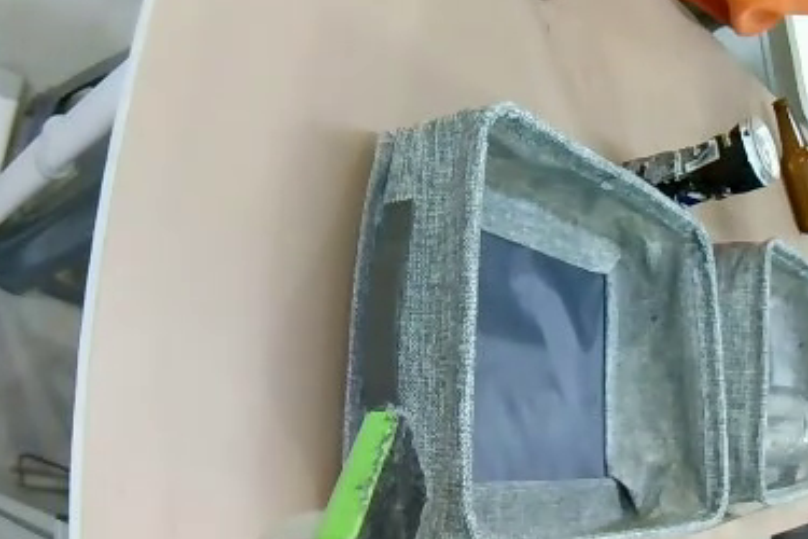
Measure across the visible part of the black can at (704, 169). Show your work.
Real span ≈ 4.6 cm
Edge pixels: (696, 144), (715, 199)
Span in the image = √((715 - 696)² + (199 - 144)²) = 58 px
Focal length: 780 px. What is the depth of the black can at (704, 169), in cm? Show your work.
Distance = focal length · real span / span in the image = 780 · 4.6 / 58 = 61.9 cm
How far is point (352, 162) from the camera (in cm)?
43.4
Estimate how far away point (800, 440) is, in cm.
73.9
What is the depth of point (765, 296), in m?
0.593
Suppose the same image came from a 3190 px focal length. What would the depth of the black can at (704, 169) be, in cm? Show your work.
Distance = focal length · real span / span in the image = 3190 · 4.6 / 58 = 253.0 cm
